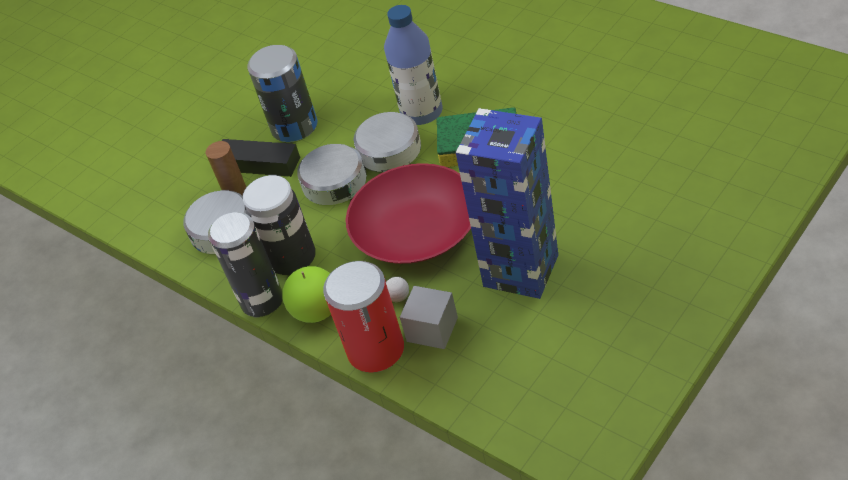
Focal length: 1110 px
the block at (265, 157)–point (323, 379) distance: 0.8 metres
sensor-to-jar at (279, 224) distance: 1.3 metres
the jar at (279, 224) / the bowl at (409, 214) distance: 0.2 metres
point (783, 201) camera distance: 1.3 metres
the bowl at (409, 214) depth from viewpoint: 1.4 metres
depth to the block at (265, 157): 1.5 metres
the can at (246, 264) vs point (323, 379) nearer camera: The can at (246, 264)
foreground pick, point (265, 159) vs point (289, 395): Point (265, 159)
